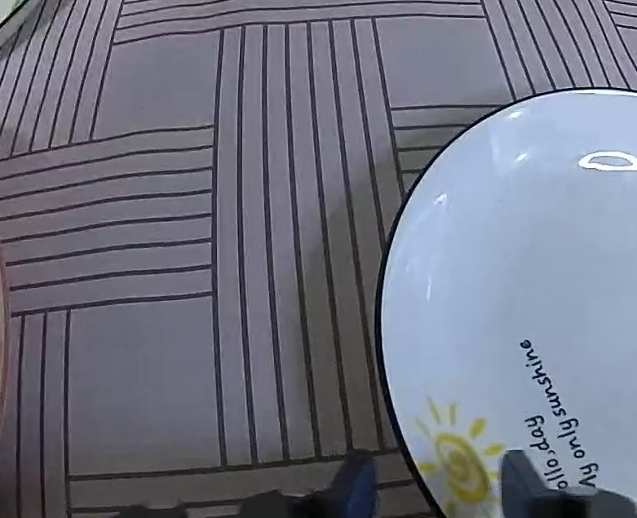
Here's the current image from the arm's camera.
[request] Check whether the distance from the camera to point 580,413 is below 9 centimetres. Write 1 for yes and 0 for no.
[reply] 0
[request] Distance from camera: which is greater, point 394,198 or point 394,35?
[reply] point 394,35
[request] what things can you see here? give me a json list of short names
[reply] ["white plate with a dark rim", "grey surface with dark line pattern", "dark gripper fingers", "partly visible pale object at the top left corner", "partly visible object with a pinkish edge at the left"]
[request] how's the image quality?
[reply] a bit soft and grainy
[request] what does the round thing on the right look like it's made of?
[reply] it looks like glazed ceramic or enamel, going by the glossy surface.
